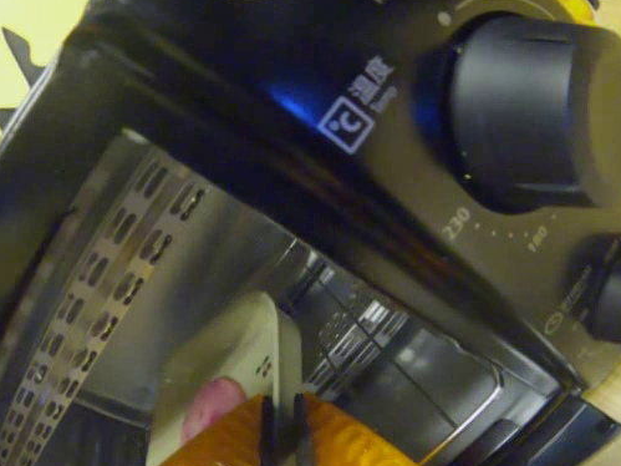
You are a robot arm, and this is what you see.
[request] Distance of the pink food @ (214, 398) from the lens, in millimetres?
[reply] 171 millimetres
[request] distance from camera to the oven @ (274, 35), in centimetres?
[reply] 4.1 centimetres
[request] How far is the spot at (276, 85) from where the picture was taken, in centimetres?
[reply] 4.3 centimetres
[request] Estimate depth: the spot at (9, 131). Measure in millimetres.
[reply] 42 millimetres
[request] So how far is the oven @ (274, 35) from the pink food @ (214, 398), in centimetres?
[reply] 17.9 centimetres
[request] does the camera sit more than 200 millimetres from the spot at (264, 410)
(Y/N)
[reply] N
